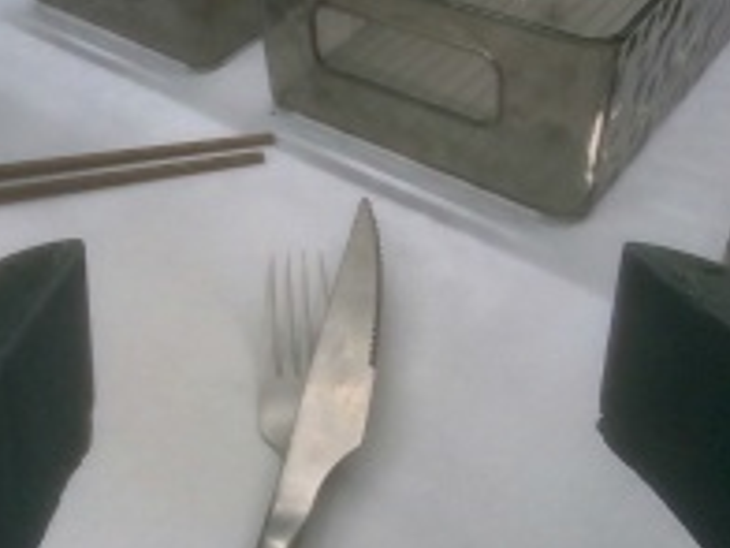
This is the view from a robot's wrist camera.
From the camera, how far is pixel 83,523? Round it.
0.23 m

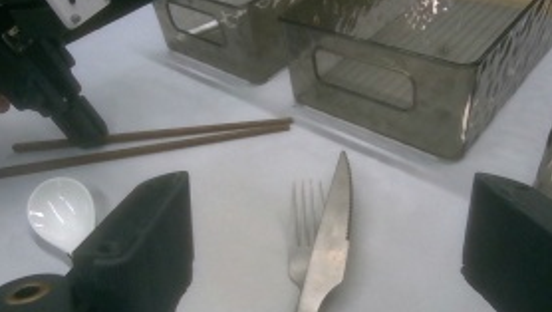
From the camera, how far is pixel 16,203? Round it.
0.34 m

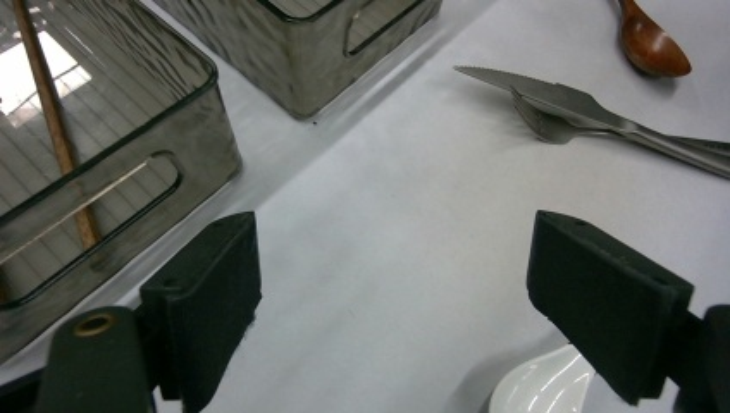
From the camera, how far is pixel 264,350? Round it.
0.18 m

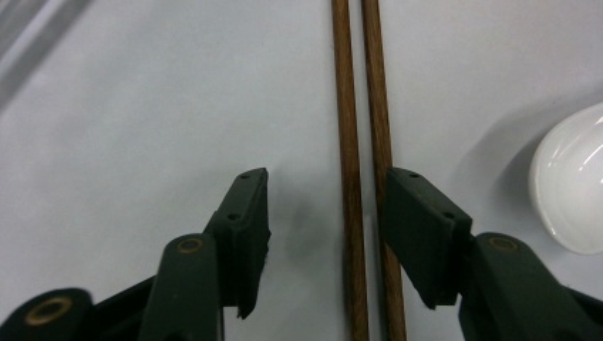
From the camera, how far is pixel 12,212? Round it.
0.11 m

